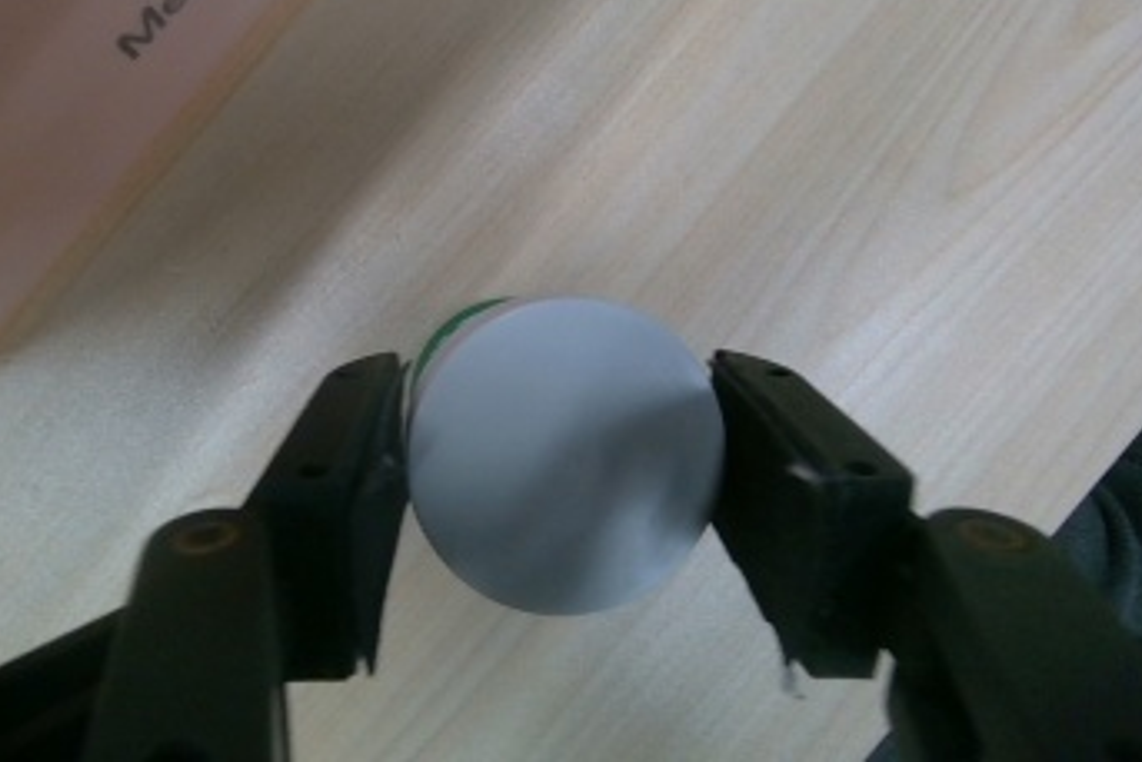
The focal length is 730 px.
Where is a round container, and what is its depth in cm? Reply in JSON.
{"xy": [567, 437], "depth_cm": 8.8}
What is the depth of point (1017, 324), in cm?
15.6
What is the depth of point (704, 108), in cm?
14.2
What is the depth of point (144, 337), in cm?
13.3
